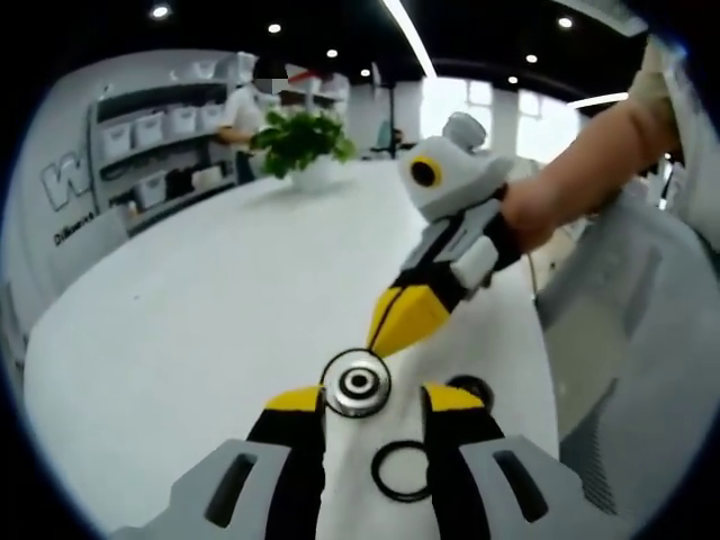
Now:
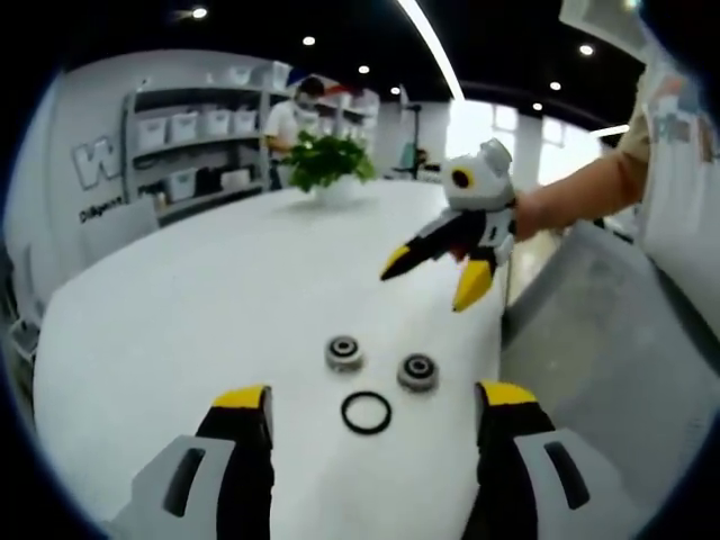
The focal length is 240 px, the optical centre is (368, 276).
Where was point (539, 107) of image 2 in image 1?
[514, 80]
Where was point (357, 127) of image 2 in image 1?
[328, 111]
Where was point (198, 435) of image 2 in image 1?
on the gripper
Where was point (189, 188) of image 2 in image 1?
[160, 193]
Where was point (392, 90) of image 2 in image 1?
[362, 72]
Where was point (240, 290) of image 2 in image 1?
[210, 306]
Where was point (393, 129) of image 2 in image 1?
[367, 110]
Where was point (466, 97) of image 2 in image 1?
[438, 74]
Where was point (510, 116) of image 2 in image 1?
[484, 91]
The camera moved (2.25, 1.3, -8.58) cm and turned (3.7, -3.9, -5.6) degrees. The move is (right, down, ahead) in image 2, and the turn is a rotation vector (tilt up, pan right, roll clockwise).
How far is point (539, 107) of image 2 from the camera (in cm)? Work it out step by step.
Match in image 1: (514, 80)
Lens distortion: too large to triangulate
Depth by eye ~ 298.5 cm
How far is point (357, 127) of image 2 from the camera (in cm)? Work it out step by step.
Match in image 1: (328, 111)
Lens distortion: too large to triangulate
Depth by eye ~ 354.5 cm
